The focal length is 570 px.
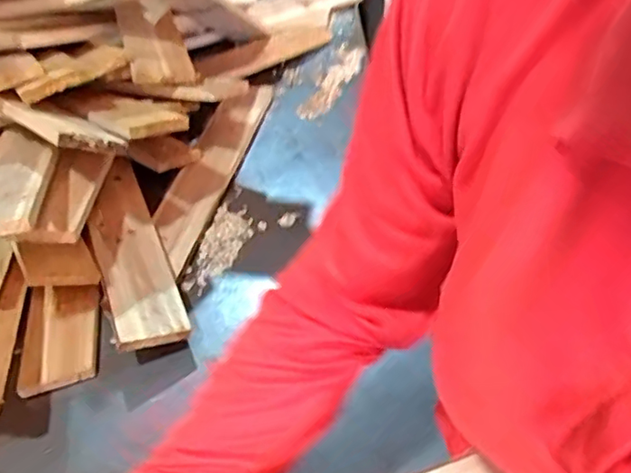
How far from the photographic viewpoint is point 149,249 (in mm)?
740

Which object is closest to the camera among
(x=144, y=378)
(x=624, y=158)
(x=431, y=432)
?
(x=624, y=158)

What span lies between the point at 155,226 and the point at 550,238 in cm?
64.1

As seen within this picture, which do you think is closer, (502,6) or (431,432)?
(502,6)

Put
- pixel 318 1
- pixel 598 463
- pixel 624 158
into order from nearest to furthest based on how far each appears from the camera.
1. pixel 624 158
2. pixel 598 463
3. pixel 318 1

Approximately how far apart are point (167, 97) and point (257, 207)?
0.19 m

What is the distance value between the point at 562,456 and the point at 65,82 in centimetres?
67.6

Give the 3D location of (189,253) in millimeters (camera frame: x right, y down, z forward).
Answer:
(-164, 24, 755)

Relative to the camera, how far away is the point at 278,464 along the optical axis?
1.154 feet

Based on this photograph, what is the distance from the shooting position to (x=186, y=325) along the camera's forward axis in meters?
0.64

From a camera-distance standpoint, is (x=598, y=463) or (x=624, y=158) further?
(x=598, y=463)

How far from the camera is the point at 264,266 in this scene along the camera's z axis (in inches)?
29.38

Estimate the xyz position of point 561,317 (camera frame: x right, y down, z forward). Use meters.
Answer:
(0.087, 0.029, 0.200)

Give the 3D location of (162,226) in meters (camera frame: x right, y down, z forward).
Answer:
(-0.205, -0.012, 0.778)

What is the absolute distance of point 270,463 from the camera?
35.0 cm

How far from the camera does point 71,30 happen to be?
82.8 cm

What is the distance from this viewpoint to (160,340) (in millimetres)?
618

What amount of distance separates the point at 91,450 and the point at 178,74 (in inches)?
18.86

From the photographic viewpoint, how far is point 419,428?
0.56m

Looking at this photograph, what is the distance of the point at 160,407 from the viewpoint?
0.60m

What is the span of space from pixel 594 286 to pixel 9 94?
27.73 inches

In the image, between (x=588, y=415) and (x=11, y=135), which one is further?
(x=11, y=135)

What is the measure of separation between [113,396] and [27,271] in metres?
0.17
